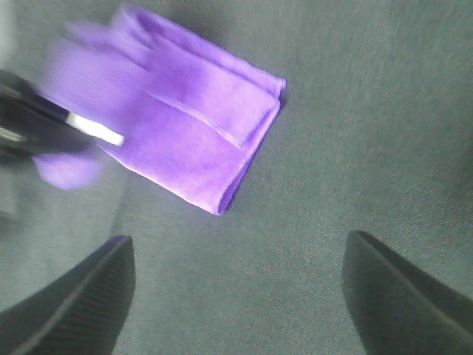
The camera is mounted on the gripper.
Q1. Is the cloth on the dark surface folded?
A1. Yes, it is folded.

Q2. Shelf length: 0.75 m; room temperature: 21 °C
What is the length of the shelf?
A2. 0.75 m

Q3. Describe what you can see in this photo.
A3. A folded purple cloth lies on a dark grey-green fabric surface near the top left. A blurry purple and black object is in front of it at the left edge. Two dark gripper fingers reach in from the bottom of the picture.

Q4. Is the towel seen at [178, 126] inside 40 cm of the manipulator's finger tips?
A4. yep

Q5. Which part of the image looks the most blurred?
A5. The left side

